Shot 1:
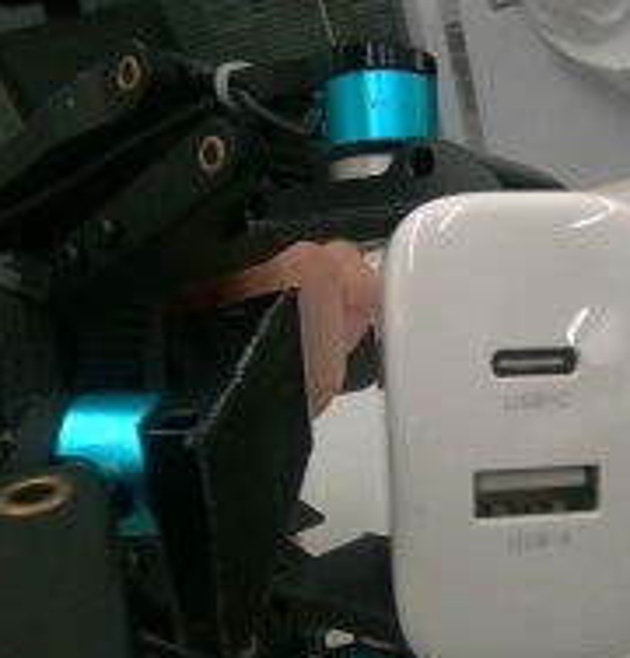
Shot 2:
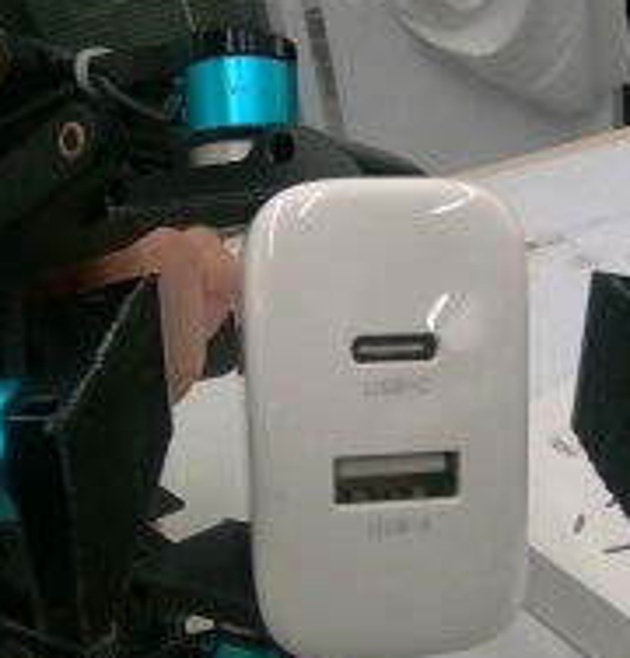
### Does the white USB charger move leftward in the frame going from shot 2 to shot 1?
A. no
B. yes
A

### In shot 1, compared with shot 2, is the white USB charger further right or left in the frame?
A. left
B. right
B

